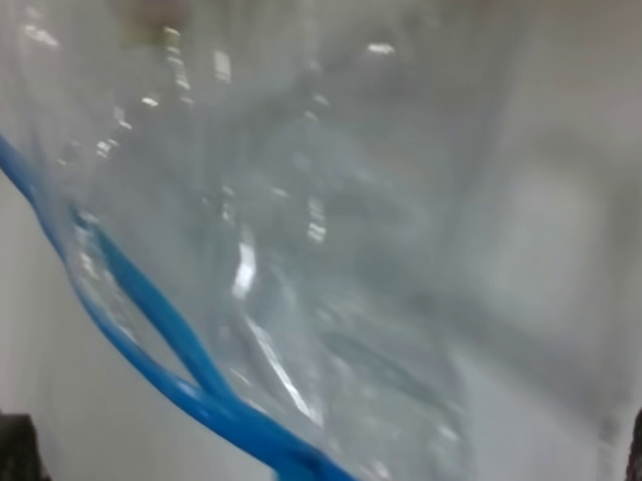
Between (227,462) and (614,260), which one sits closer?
(614,260)

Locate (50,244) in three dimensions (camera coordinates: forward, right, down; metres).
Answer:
(0.445, -0.154, 0.002)

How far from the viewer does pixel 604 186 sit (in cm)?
15.3

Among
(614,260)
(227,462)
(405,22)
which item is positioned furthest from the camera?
(227,462)

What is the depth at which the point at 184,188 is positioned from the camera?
30.3 centimetres

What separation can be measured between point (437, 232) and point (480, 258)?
1.5 cm

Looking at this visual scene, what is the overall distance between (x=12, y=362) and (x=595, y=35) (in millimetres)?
464

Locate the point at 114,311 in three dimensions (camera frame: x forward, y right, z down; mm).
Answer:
(358, -95, 33)

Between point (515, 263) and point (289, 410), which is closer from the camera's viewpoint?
point (515, 263)

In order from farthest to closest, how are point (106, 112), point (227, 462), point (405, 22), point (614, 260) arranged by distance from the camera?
1. point (106, 112)
2. point (227, 462)
3. point (405, 22)
4. point (614, 260)

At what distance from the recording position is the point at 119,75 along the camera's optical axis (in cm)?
35.4

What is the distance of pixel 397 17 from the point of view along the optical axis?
201mm

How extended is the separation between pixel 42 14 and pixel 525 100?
1.170 ft

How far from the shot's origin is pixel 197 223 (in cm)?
29.4

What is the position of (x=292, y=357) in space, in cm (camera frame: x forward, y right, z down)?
(24.2, -0.9, 3.7)

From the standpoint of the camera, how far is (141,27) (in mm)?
333

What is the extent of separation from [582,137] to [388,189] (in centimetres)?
5.9

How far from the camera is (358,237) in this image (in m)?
0.215

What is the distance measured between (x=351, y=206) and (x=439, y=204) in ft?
0.113

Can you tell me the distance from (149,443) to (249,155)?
0.479 feet

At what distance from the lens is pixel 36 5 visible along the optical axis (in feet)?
1.493

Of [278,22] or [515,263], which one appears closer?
[515,263]

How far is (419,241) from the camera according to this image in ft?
0.641
